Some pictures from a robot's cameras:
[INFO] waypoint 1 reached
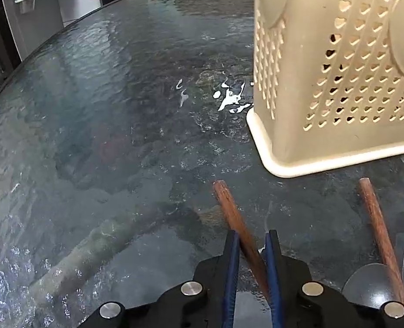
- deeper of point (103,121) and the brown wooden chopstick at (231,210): point (103,121)
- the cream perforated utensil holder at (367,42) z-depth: 3.3 inches
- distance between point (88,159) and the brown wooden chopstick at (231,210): 4.3 inches
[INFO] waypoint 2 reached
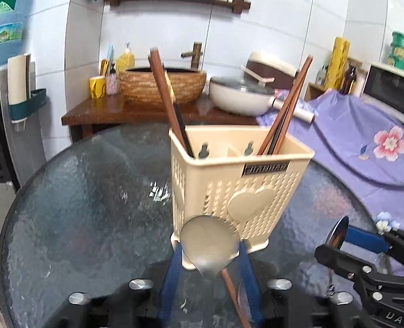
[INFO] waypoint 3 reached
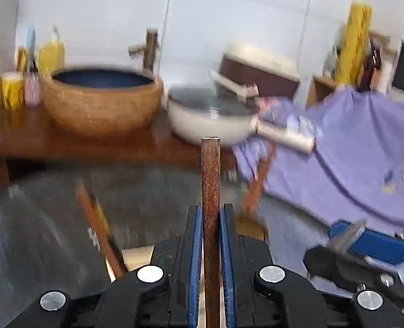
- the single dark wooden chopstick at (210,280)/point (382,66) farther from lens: point (382,66)
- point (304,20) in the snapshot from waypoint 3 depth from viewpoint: 48.2 inches
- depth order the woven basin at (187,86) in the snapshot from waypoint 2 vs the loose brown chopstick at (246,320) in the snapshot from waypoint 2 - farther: the woven basin
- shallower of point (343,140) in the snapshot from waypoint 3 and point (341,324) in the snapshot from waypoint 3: point (341,324) in the snapshot from waypoint 3
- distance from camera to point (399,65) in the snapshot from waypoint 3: 37.6 inches
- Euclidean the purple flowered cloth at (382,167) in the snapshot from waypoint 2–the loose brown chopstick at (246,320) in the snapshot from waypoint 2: 30.5 inches
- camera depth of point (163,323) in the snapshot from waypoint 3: 2.8 inches
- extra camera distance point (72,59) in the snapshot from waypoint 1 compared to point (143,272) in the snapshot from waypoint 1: 6.1 inches
